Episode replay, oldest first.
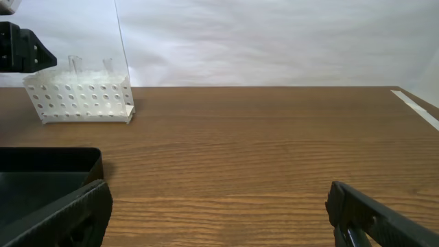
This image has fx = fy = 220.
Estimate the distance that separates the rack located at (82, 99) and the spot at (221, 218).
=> 34.4cm
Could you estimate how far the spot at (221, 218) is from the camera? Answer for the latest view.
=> 28.2cm
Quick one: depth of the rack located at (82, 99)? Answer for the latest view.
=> 42.6cm
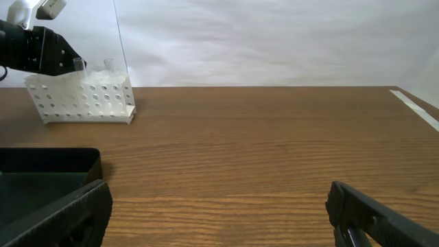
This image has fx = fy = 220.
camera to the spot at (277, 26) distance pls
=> 55.9cm
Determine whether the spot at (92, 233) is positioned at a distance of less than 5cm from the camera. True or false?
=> false
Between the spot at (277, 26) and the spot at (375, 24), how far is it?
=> 25.7cm
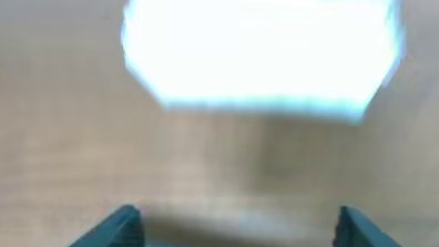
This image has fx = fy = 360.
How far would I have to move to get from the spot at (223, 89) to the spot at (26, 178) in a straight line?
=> 18.1cm
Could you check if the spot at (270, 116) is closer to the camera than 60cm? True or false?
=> true
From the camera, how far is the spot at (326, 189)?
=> 26.6cm
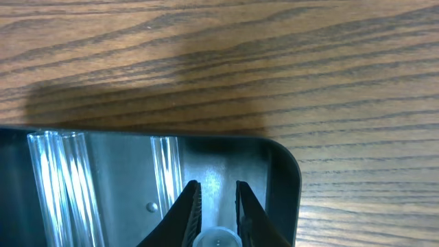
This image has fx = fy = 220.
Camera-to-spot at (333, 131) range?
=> 14.4cm
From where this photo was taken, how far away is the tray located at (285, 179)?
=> 14.6cm
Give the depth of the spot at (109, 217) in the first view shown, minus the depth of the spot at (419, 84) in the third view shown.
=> -17.9cm
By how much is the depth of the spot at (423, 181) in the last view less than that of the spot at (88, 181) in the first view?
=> 13.4cm
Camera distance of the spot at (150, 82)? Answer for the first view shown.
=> 61.4cm
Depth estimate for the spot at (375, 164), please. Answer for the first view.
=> 37.4cm
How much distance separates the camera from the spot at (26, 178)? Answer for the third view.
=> 31.1cm
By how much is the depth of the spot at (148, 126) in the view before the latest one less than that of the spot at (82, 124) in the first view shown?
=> 15.0cm
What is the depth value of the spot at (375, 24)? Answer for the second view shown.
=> 57.1cm
